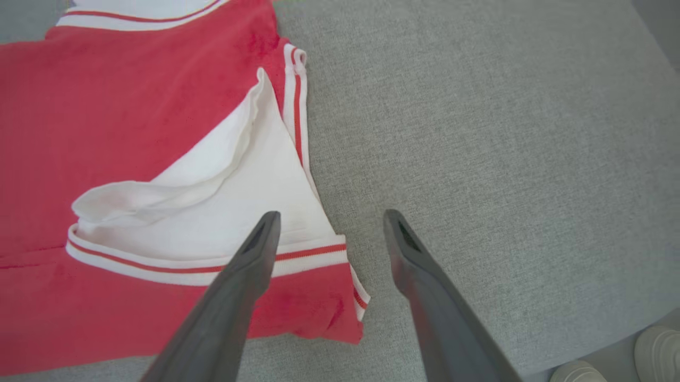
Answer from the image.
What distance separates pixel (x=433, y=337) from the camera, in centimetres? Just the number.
7
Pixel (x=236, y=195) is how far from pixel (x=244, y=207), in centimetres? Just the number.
1
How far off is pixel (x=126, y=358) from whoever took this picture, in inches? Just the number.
6
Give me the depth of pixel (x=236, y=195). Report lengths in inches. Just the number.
6
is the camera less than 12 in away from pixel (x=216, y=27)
yes
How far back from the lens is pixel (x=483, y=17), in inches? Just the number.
7
